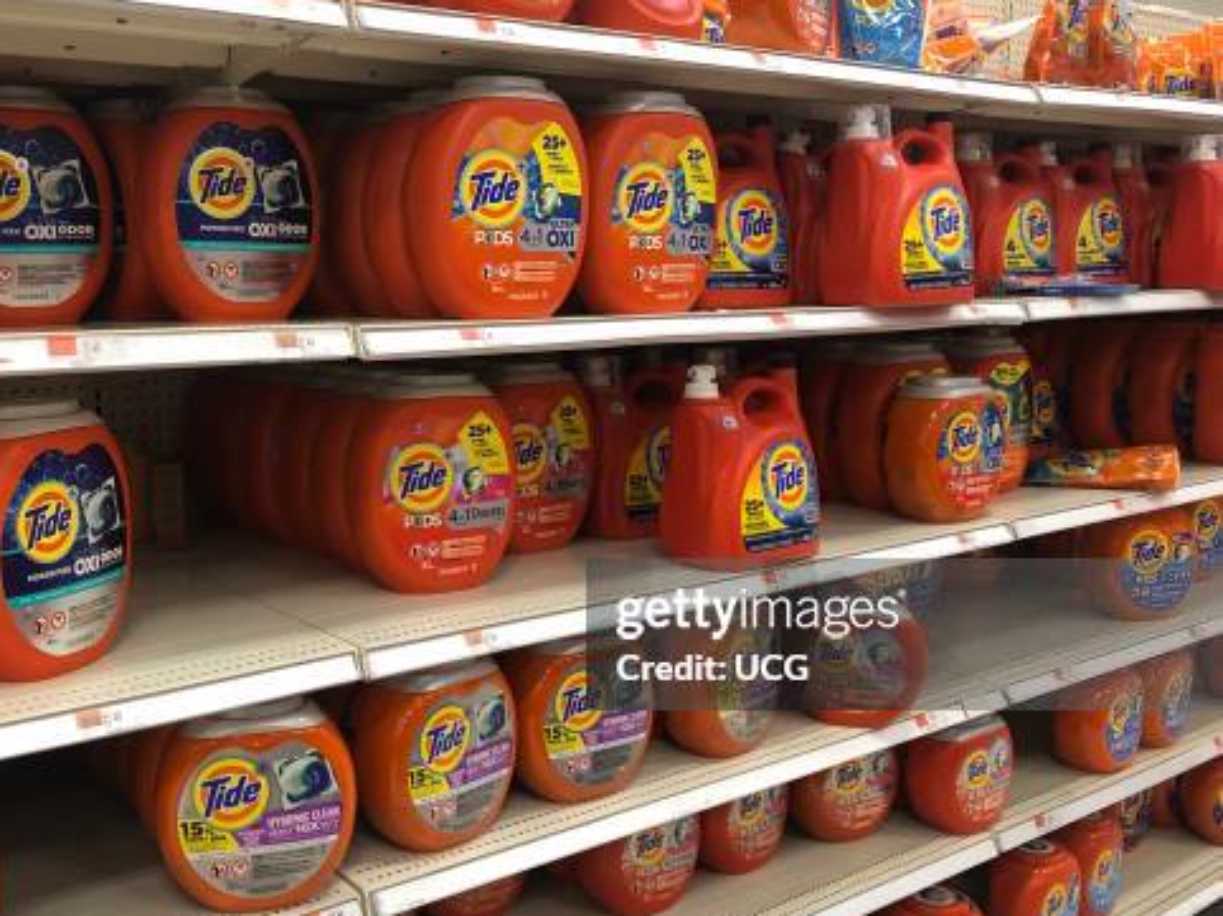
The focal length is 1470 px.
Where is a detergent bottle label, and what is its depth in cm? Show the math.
Pixel: (64, 549)
Opposite edges: (57, 655), (74, 452)
Span in pixels = sqrt((74 - 57)^2 + (655 - 452)^2) = 204 px
Real span ≈ 18.4 cm
Distance = focal length * real span / span in pixels = 1470 * 18.4 / 204 = 132.6 cm
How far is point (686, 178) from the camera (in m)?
1.607
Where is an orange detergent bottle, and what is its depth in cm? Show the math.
Pixel: (29, 539)
Opposite edges: (29, 402), (31, 678)
Span in pixels = sqrt((31 - 29)^2 + (678 - 402)^2) = 276 px
Real span ≈ 24.5 cm
Distance = focal length * real span / span in pixels = 1470 * 24.5 / 276 = 130.5 cm
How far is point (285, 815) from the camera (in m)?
1.384
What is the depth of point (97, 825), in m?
1.583
